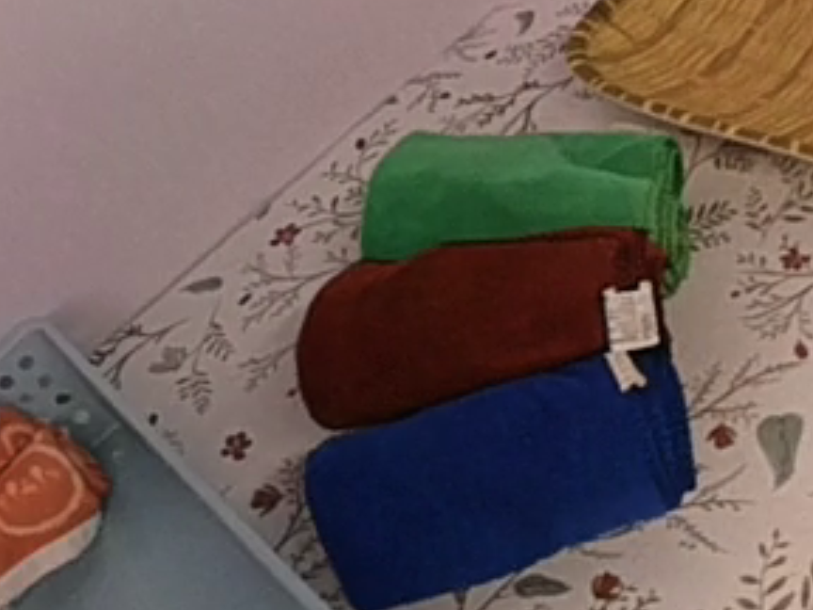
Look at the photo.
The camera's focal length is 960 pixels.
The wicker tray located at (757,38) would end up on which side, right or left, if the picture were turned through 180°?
left
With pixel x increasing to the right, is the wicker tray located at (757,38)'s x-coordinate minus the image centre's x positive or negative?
positive
